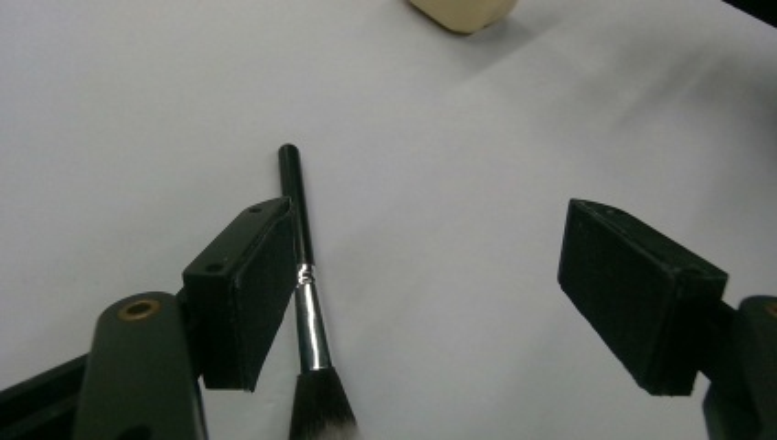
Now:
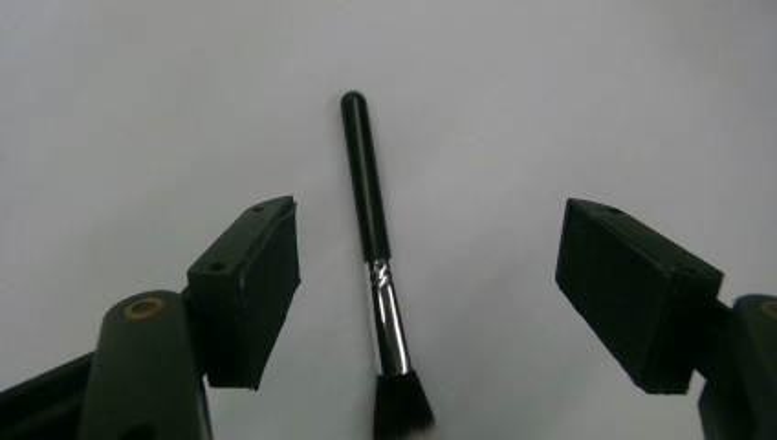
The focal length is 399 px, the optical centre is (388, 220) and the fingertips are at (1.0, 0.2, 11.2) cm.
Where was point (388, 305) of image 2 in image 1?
[304, 301]
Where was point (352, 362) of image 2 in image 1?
[273, 370]
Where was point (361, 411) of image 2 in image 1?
[279, 421]
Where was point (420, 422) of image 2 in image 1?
[338, 416]
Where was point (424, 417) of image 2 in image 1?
[342, 411]
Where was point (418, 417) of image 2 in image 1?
[335, 409]
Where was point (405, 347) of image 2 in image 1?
[325, 344]
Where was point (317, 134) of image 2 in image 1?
[255, 173]
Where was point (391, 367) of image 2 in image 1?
[308, 361]
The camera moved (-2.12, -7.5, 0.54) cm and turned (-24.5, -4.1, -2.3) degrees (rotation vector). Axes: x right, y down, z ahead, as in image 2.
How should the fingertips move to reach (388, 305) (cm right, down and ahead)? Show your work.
Match in image 1: (304, 301)
Lens distortion: small
With the camera's turn undone = (304, 301) rotated by (24.5, 4.1, 2.3) degrees = (334, 125)
Shift in y = 125 - 305 = -180 px
Pixels from centre = 125 - 220 = -95 px
Depth = (focal length * move down - pixels from centre * move ahead) / shift = (399 * (-7.5) - (-95) * 0.54) / (-180) = (-2992.5 - (-51.3)) / (-180) = -2941.2 / (-180) = 16.3 cm
Right of the camera = (x - centre x) * depth / focal length = (388 - 388) * 16.3 / 399 = 0.0 cm
Down from the camera = (y - centre y) * depth / focal length = (305 - 220) * 16.3 / 399 = 3.5 cm
Offset = (right, down, depth) - fingertips = (0.0, 3.5, 16.3) - (1.0, 0.2, 11.2) = (-1.0, 3.3, 5.1) cm
Between the fingers? no
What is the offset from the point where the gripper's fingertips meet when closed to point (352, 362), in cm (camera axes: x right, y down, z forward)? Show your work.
Match in image 1: (273, 370)
Lens distortion: small
With the camera's turn undone = (273, 370) rotated by (24.5, 4.1, 2.3) degrees = (307, 188)
Shift in y = 188 - 362 = -174 px
Pixels from centre = 188 - 220 = -32 px
Depth = (focal length * move down - pixels from centre * move ahead) / shift = (399 * (-7.5) - (-32) * 0.54) / (-174) = (-2992.5 - (-17.28)) / (-174) = -2975.22 / (-174) = 17.1 cm
Right of the camera = (x - centre x) * depth / focal length = (352 - 388) * 17.1 / 399 = -1.5 cm
Down from the camera = (y - centre y) * depth / focal length = (362 - 220) * 17.1 / 399 = 6.1 cm
Offset = (right, down, depth) - fingertips = (-1.5, 6.1, 17.1) - (1.0, 0.2, 11.2) = (-2.5, 5.9, 5.9) cm
Between the fingers? no
